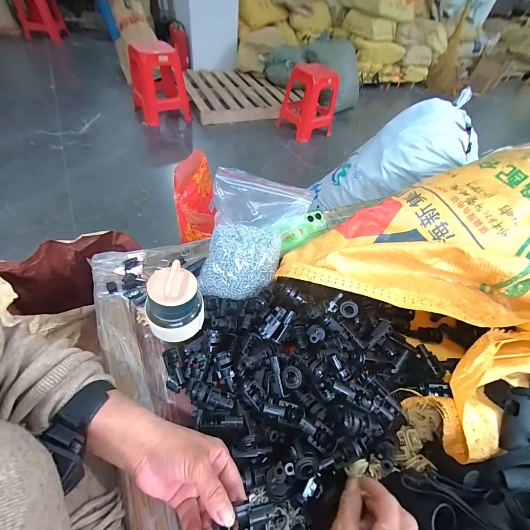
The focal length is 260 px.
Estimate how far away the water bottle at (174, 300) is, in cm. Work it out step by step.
Edge pixels: (175, 259), (175, 342)
Actual size: about 11.1 cm
Apparent size = 342 - 259 = 83 px
Distance from the camera = focal length * actual size / apparent size = 260 * 11.1 / 83 = 34.8 cm
